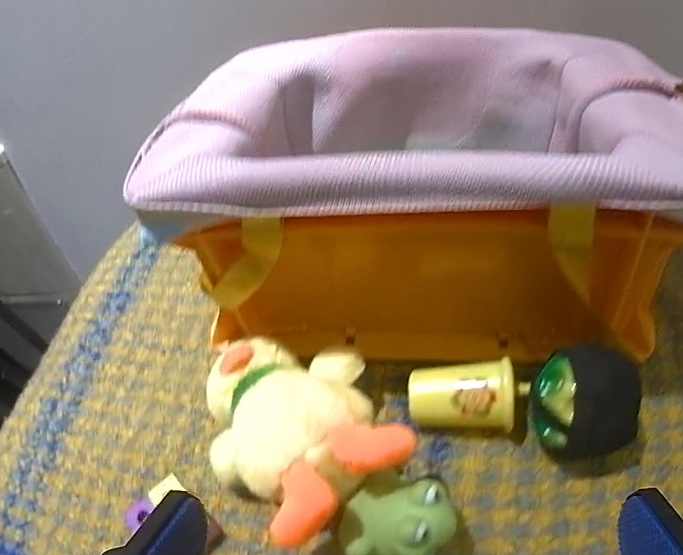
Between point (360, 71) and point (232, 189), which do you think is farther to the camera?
point (360, 71)

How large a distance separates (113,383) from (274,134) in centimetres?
20.2

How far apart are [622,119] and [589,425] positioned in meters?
0.153

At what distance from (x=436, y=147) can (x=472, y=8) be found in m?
0.141

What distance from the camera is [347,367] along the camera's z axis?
260 mm

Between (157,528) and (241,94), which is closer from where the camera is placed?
(157,528)

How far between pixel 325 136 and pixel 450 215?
0.504 ft

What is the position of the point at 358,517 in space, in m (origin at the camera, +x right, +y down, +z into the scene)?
(0.006, 0.110, 0.209)

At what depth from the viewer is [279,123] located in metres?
0.303

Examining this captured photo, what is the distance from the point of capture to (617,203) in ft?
0.573

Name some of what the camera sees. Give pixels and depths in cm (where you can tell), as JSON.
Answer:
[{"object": "green frog toy", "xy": [404, 523], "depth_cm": 18.8}, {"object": "yellow cup", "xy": [465, 398], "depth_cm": 24.1}, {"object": "black-and-green ball", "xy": [591, 402], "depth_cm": 20.0}, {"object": "yellow plush duck", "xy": [283, 418], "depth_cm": 21.7}, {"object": "pink fabric liner", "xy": [428, 151]}]

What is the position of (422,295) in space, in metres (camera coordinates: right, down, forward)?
(0.043, 0.009, 0.261)

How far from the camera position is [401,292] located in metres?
0.261

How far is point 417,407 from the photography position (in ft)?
0.822

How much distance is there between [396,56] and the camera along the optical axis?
0.313 m

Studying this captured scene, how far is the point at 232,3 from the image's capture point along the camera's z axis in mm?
396

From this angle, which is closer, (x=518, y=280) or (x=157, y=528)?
(x=157, y=528)

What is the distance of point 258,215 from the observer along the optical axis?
0.213 meters
